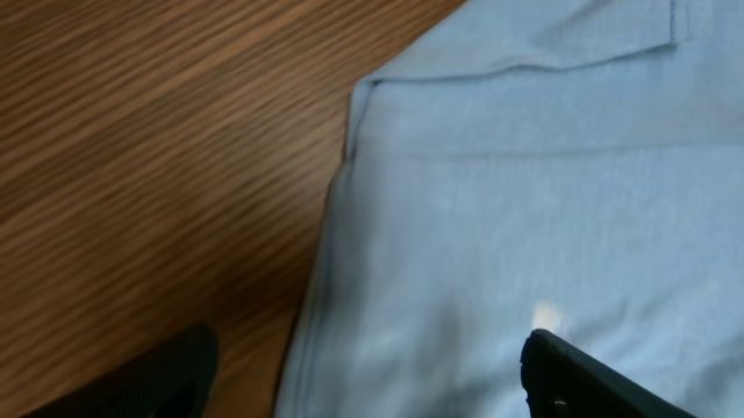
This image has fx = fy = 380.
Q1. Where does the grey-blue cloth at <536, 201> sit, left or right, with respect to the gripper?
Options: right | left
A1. right

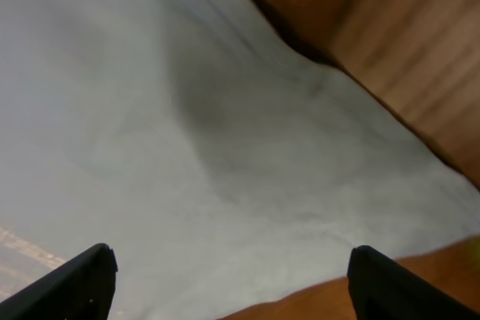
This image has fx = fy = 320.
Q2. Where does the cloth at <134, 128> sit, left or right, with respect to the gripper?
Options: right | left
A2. left

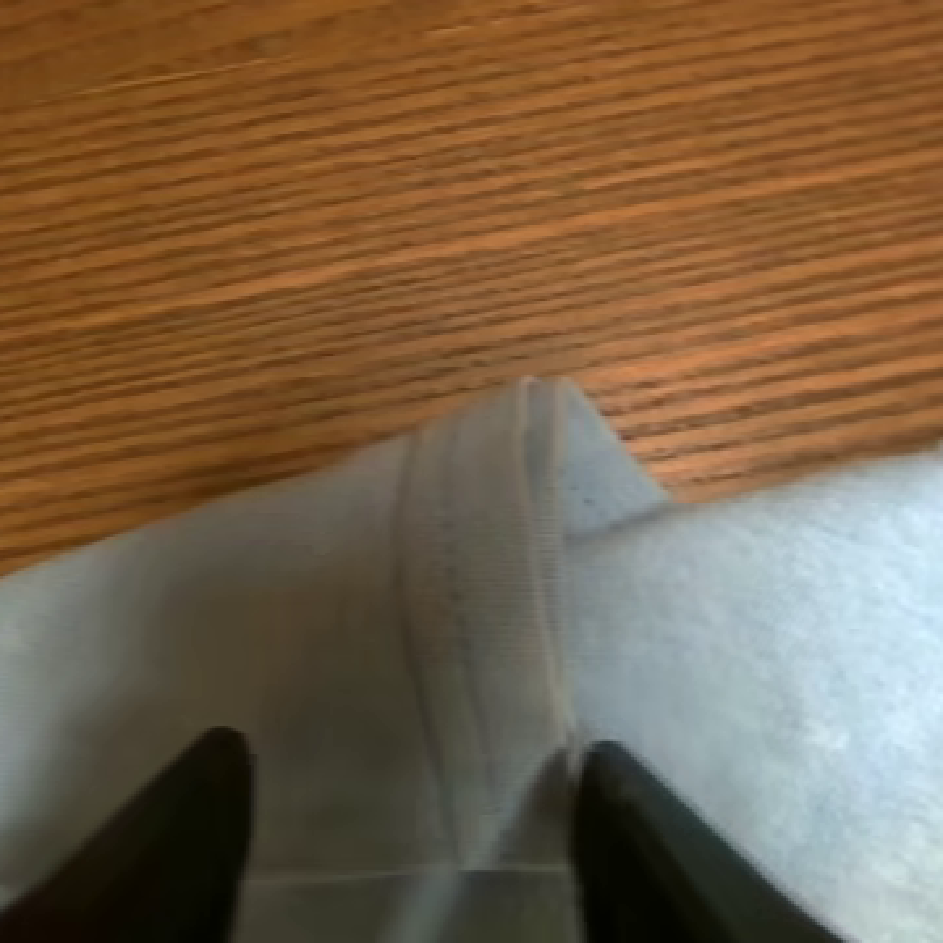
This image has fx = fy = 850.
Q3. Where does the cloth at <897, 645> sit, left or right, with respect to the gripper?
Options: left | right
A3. right

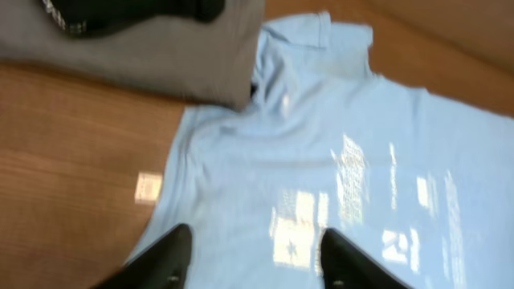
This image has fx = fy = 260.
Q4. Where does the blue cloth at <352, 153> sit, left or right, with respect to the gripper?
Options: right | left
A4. right

